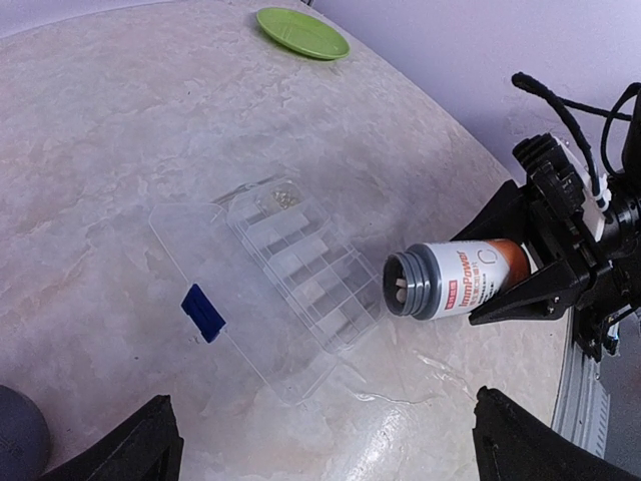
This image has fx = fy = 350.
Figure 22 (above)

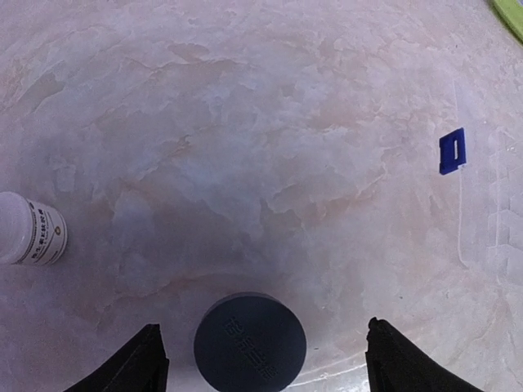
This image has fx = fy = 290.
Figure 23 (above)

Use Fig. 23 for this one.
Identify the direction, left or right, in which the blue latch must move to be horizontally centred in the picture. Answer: Left
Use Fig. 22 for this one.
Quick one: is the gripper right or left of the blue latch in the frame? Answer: Right
